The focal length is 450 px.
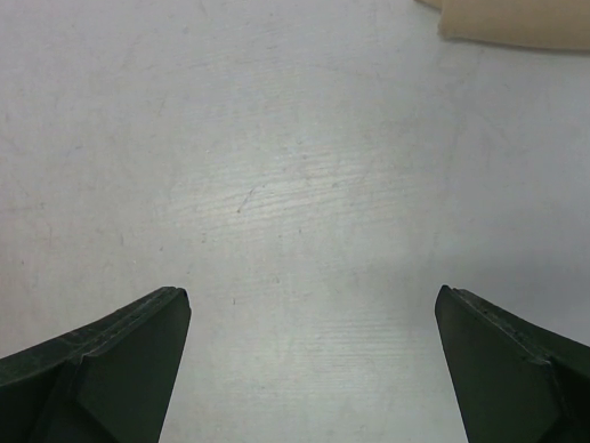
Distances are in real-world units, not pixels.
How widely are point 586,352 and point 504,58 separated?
9.94 inches

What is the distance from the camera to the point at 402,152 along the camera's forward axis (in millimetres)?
305

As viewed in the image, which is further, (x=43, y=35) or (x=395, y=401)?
(x=43, y=35)

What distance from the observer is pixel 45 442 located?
0.07 metres

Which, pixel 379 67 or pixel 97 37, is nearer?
pixel 379 67

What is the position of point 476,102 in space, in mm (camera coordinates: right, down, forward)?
(119, -78, 292)

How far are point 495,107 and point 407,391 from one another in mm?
201

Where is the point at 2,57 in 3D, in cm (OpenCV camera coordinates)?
(-24.3, -13.6, 38.4)

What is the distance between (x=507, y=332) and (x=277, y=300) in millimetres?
243

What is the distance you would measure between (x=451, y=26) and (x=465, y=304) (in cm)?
21.7

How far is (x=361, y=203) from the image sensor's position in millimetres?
313

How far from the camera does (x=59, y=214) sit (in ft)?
1.23

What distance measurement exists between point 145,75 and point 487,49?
0.814ft

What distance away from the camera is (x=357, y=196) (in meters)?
0.31

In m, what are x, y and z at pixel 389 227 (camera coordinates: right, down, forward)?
(0.066, 0.004, 0.308)

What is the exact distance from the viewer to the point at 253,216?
33.3 centimetres

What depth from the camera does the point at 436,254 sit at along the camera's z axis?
0.987 feet

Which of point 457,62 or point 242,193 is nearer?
point 457,62

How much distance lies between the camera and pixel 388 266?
30.9 cm

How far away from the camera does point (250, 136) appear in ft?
1.09

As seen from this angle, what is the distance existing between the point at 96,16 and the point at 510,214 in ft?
1.13
